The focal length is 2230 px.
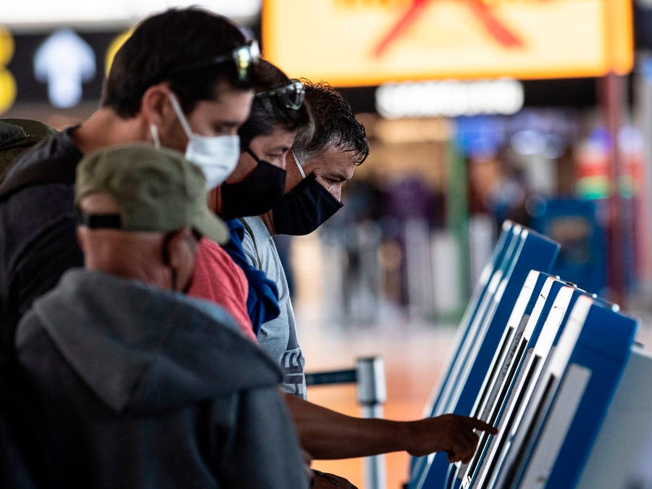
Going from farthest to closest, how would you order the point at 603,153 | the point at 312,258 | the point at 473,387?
1. the point at 312,258
2. the point at 603,153
3. the point at 473,387

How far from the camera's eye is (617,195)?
812 inches

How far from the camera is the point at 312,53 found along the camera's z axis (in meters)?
15.4

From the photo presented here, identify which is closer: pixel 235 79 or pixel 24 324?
pixel 24 324

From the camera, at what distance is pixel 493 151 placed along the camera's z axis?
36268mm

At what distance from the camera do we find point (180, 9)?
3.62 meters

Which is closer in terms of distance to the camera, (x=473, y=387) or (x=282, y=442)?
(x=282, y=442)

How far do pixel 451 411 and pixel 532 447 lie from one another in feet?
7.70

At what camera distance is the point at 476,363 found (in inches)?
210

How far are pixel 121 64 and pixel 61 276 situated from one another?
1.82 feet

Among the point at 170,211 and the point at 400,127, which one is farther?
the point at 400,127

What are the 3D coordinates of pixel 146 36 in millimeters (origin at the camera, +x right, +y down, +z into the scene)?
(-285, -330, 3542)

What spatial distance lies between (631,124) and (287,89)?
97.0 ft

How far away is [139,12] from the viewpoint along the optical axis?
18434 millimetres

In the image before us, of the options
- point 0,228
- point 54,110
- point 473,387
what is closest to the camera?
point 0,228

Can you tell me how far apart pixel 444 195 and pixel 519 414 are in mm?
27986

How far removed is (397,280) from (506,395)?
21173mm

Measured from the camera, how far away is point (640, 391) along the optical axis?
3283 mm

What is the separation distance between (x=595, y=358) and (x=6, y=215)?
931mm

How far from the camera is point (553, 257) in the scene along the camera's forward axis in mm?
4950

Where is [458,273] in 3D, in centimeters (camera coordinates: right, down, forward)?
(131, 29, 2211)

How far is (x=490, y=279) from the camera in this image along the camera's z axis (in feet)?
22.5

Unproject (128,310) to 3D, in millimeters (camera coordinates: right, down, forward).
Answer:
(-244, 82, 2756)
